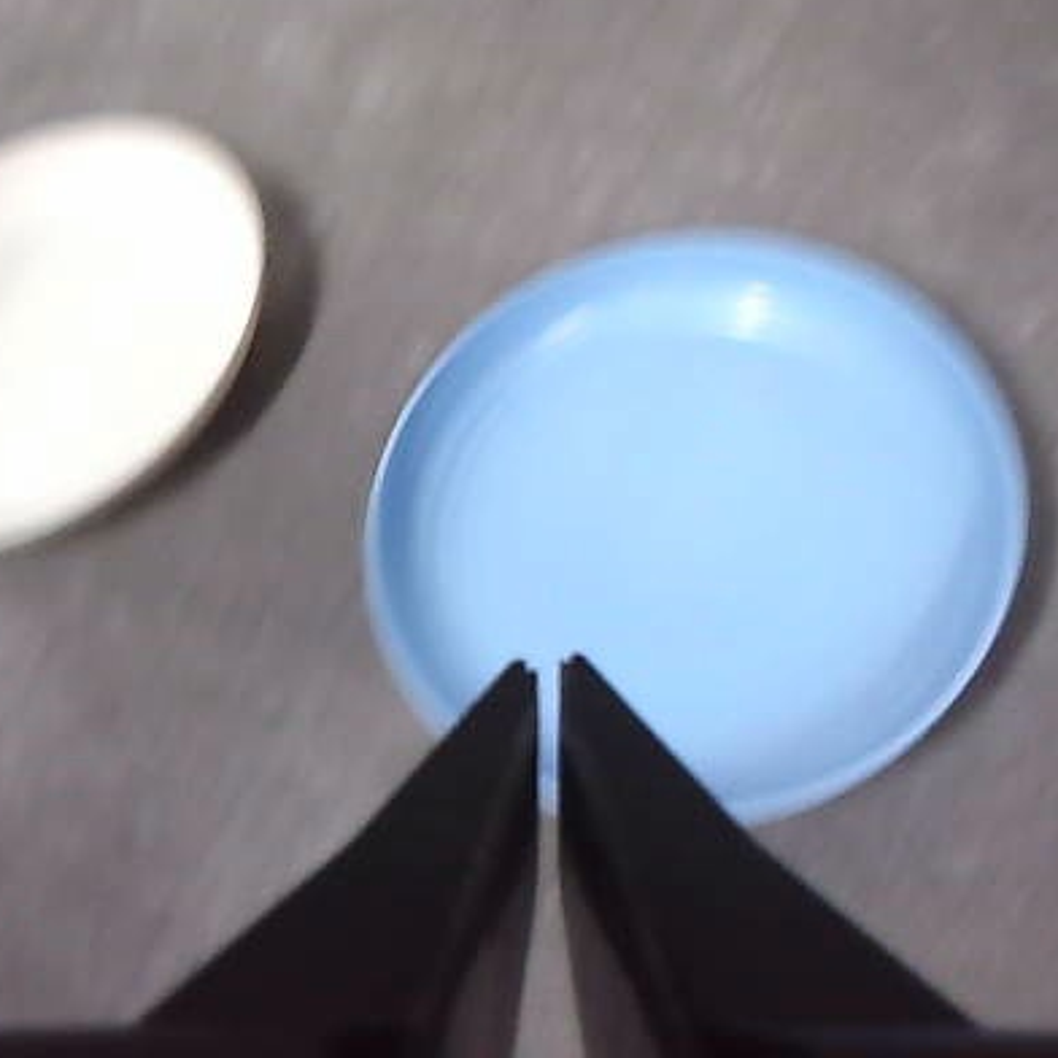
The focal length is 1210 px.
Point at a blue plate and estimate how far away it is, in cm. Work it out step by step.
Position in the image: (697, 516)
Opposite edges: (398, 423), (1012, 600)
Size in pixels = √((1012 - 398)² + (600 - 423)²) = 639 px
Actual size ≈ 19.9 cm
Distance = focal length × actual size / size in pixels = 1210 × 19.9 / 639 = 37.7 cm
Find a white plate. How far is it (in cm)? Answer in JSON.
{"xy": [33, 330], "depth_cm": 50.1}
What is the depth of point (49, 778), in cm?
40.4
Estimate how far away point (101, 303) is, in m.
0.49
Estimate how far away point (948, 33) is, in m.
0.47
